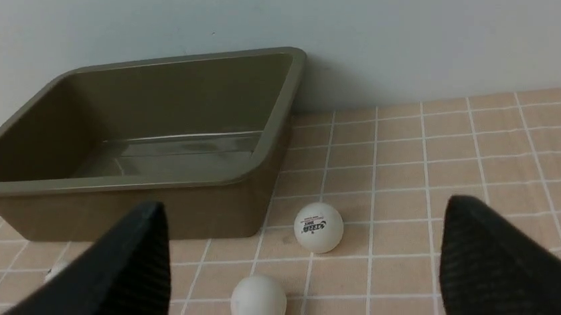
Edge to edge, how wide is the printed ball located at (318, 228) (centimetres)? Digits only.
4.0
